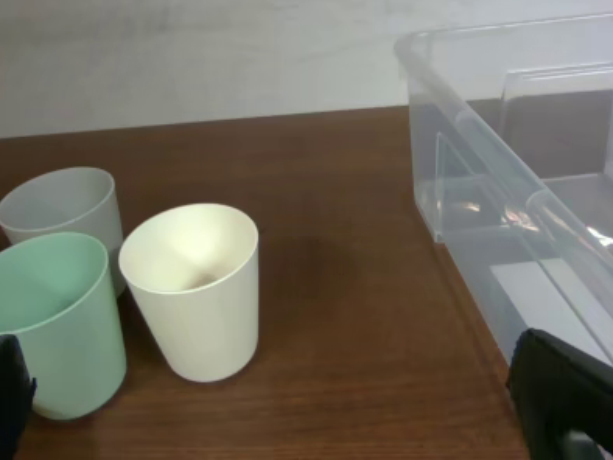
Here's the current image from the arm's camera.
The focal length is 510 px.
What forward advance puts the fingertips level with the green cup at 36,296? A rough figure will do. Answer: 17 centimetres
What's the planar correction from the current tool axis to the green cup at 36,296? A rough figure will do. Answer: left by 14 centimetres and down by 12 centimetres
